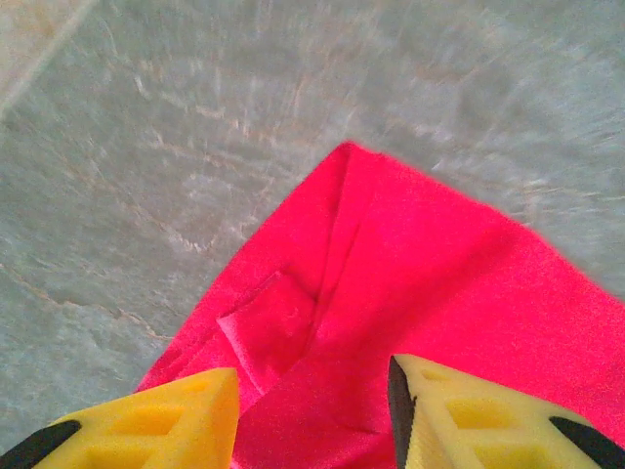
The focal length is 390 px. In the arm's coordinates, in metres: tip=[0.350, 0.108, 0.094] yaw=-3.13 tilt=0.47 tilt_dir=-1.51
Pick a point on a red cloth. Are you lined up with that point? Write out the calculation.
Red cloth: at (376, 264)
Spot straight below the gripper: (319, 313)
Error right in the picture ≈ 0.027 m
Error up in the picture ≈ 0.023 m
Picture right, in the arm's axes = (cos(yaw), sin(yaw)) = (cos(-3.13), sin(-3.13)) = (-1.000, -0.012)
Picture up, in the arm's axes = (-sin(yaw), cos(yaw)) = (0.012, -1.000)
Move = error right × picture right + error up × picture up = 0.027 × (-1.000, -0.012) + 0.023 × (0.012, -1.000) = (-0.027, -0.023) m
Goal = tip + move = (0.350, 0.108) + (-0.027, -0.023) = (0.323, 0.085) m
Length of the move = √((-0.027)² + (-0.023)²) = 0.035 m
Lined up (within 0.02 m)? 0.035 ≥ 0.02, so no
